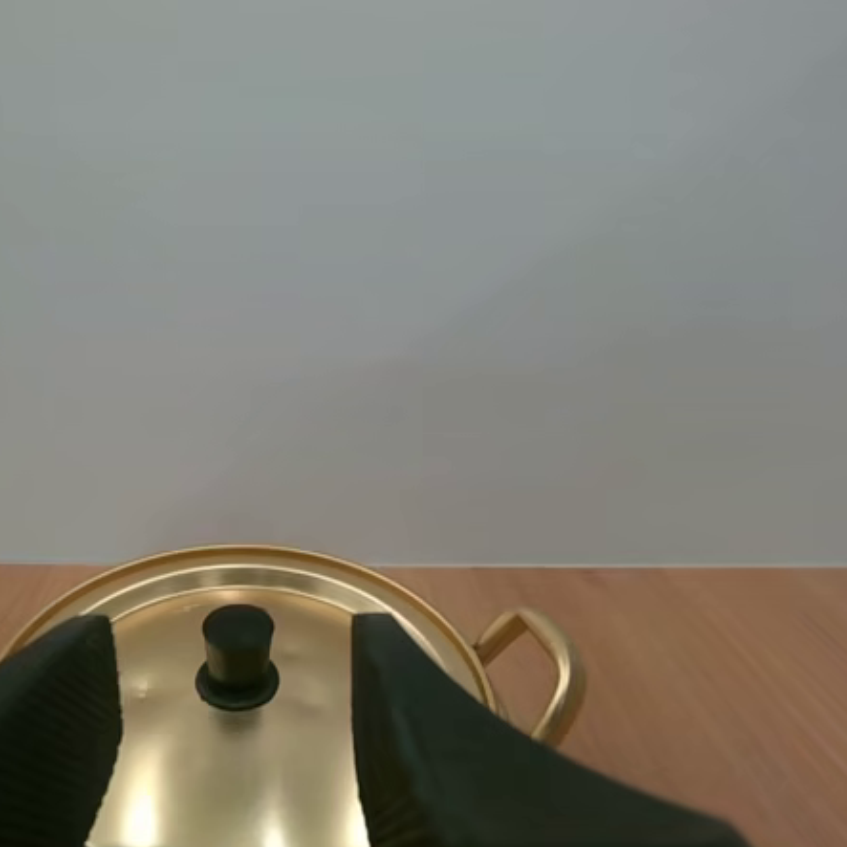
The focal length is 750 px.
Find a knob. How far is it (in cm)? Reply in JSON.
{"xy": [238, 656], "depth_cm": 23.1}
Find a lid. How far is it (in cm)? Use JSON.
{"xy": [264, 767], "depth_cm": 21.7}
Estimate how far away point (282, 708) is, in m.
0.237
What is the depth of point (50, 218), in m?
0.362
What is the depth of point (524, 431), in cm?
42.2
